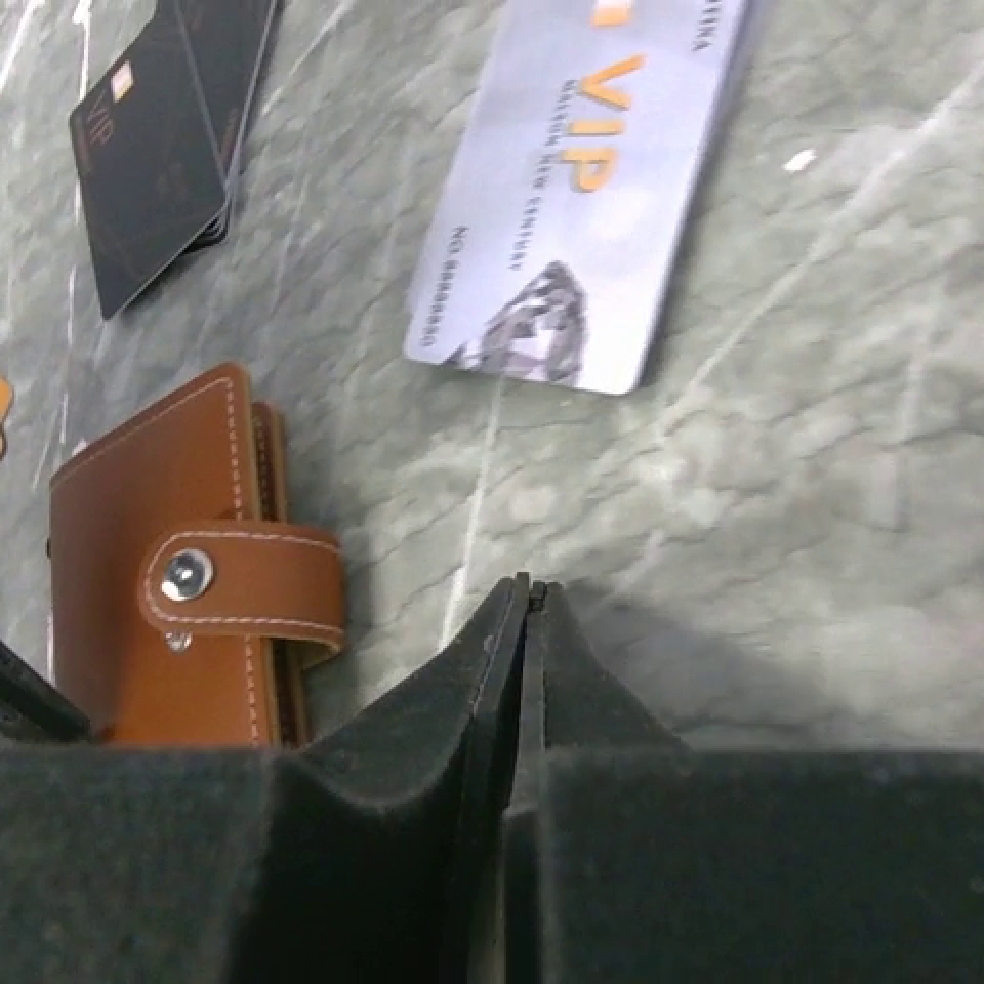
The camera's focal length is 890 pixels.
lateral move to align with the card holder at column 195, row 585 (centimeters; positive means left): 6.3
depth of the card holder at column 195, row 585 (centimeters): 16.4
